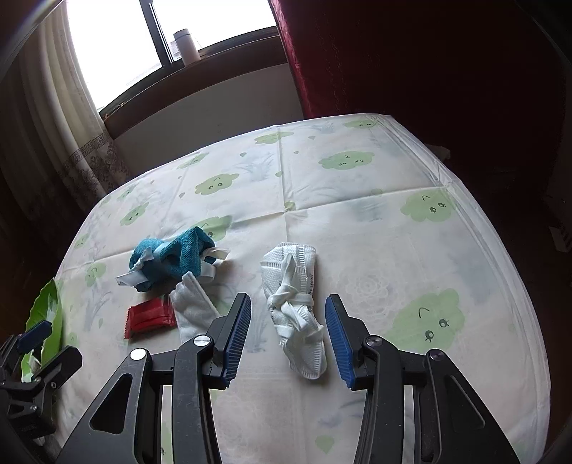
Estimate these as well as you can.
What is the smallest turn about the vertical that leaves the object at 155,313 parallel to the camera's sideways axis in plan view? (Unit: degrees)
17 degrees
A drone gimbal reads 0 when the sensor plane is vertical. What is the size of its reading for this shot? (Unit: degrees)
47 degrees
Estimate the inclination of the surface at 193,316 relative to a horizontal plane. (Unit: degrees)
39 degrees
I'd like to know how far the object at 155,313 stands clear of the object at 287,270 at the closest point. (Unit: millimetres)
87 millimeters
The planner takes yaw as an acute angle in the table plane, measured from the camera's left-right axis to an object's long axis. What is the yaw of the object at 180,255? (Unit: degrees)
2 degrees
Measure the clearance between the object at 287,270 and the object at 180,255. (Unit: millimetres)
48 millimeters
